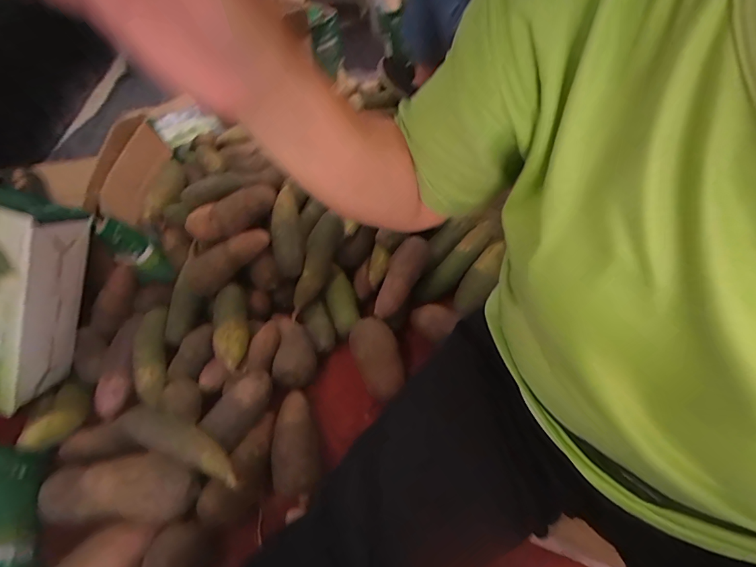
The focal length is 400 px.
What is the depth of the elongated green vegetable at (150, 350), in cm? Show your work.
Edge pixels: (151, 309), (150, 406)
Real span ~ 18.2 cm
Span in the image = sqrt((151 - 150)**2 + (406 - 309)**2) = 97 px
Depth = focal length * real span / span in the image = 400 * 18.2 / 97 = 75.1 cm
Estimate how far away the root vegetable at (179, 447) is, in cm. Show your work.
Edge pixels: (117, 419), (236, 476)
Real span ~ 20.5 cm
Span in the image = sqrt((236 - 117)**2 + (476 - 419)**2) = 132 px
Depth = focal length * real span / span in the image = 400 * 20.5 / 132 = 62.1 cm
